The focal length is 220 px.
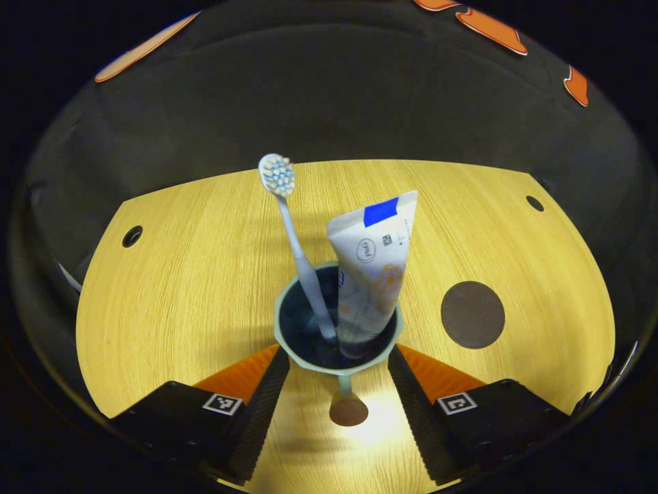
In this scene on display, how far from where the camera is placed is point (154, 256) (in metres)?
0.297

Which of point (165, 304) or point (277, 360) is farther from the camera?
point (165, 304)

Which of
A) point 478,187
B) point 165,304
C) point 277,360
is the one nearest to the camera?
point 277,360

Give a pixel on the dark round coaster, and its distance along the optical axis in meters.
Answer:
(472,314), 0.221 meters

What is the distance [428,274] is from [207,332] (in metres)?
0.296

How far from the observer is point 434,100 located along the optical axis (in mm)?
290

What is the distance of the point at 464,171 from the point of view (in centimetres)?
42.7

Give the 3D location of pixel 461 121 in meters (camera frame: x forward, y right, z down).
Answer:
(0.331, 0.279, -0.307)

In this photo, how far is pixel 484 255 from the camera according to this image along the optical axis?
0.908 feet

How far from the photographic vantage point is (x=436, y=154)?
0.426m

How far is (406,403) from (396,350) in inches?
2.01

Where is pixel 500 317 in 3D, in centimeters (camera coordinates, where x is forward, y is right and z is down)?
(21.2, 22.9, 10.6)

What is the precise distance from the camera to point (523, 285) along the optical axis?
23.9cm

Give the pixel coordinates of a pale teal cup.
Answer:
(338, 357)

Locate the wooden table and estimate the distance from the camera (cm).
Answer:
(188, 288), 26.1 cm

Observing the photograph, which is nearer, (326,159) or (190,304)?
(190,304)

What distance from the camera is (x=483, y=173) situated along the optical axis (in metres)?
0.431

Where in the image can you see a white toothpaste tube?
[373,267]

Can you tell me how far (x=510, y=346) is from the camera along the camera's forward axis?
181 millimetres

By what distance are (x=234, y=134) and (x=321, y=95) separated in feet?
0.591

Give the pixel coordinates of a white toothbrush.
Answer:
(294, 233)

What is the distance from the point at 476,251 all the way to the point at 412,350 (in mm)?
244
